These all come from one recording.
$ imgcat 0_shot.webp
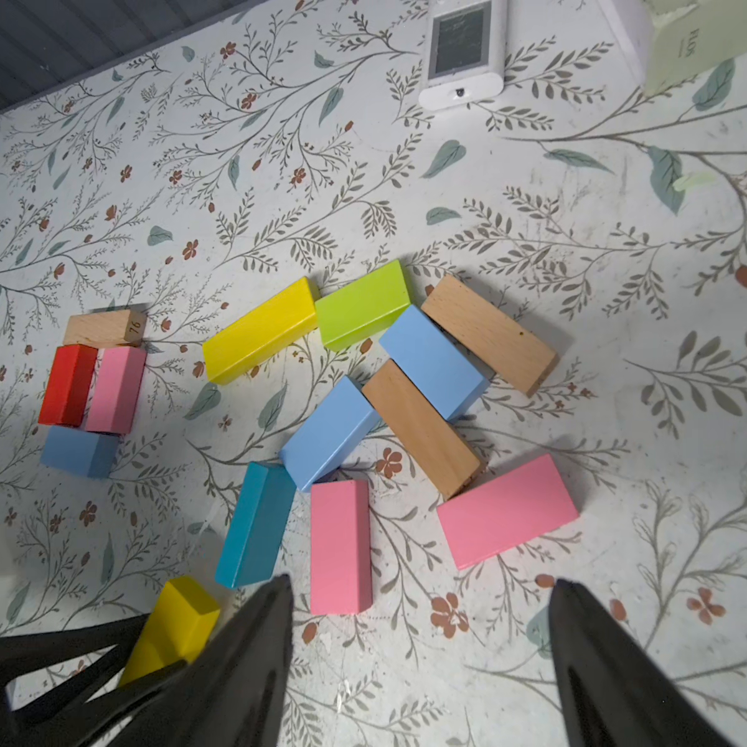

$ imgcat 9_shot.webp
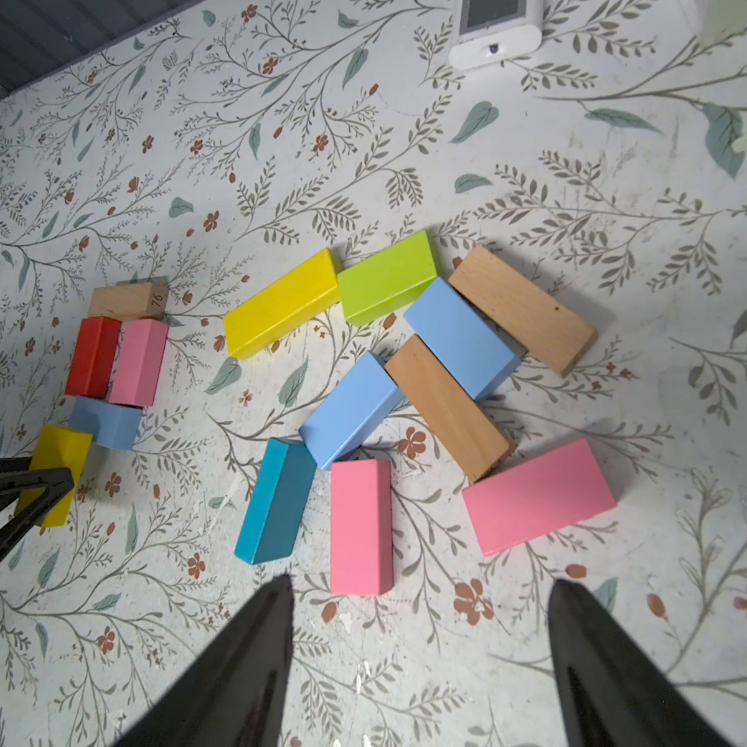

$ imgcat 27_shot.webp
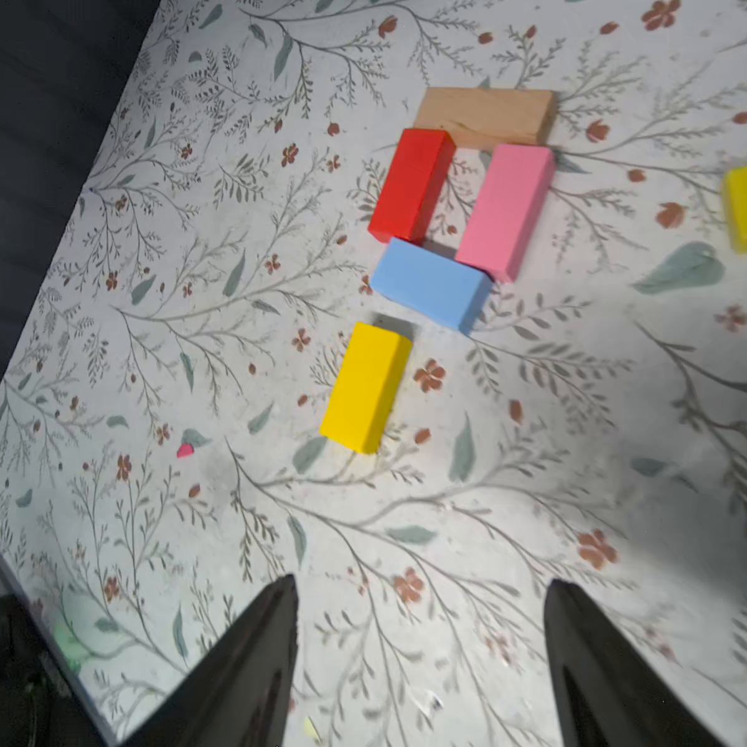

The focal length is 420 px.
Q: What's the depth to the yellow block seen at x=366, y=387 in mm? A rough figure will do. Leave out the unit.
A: 218
